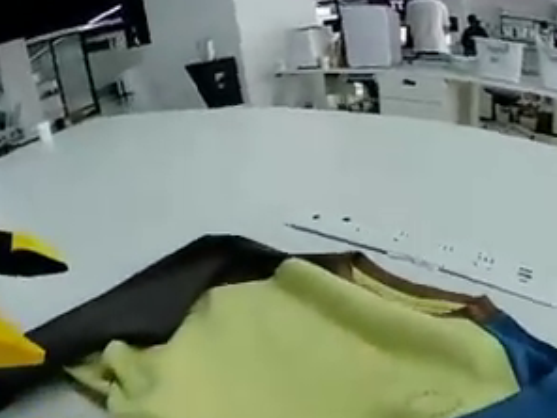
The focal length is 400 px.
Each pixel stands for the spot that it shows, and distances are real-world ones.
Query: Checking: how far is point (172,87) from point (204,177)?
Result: 142.0 cm
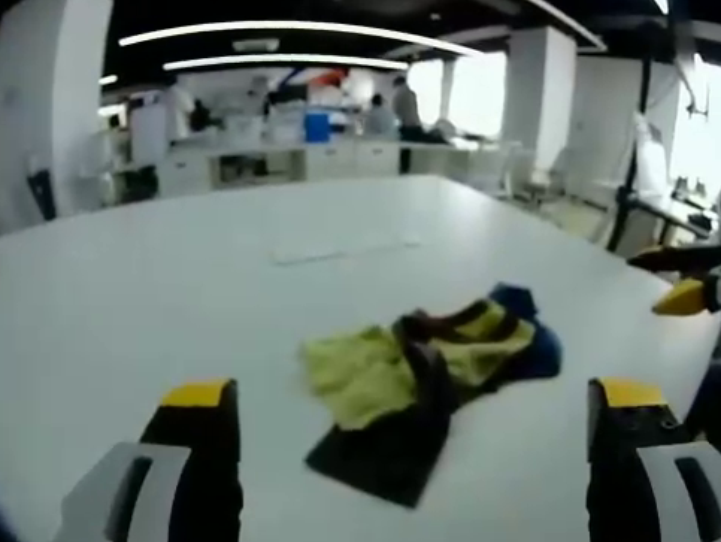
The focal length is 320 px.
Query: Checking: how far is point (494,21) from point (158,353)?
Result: 542.8 cm
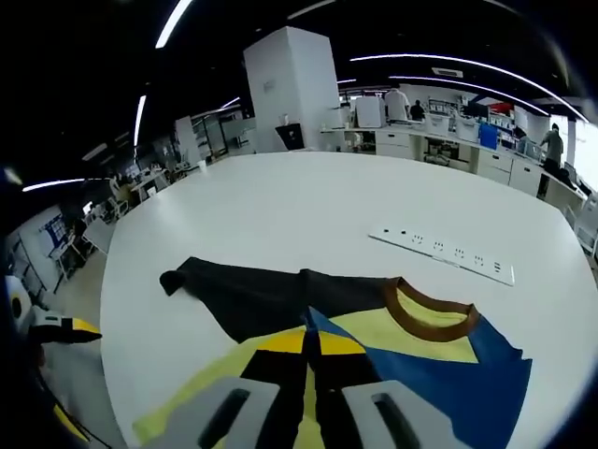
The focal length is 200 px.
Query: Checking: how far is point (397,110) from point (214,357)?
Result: 452.2 cm
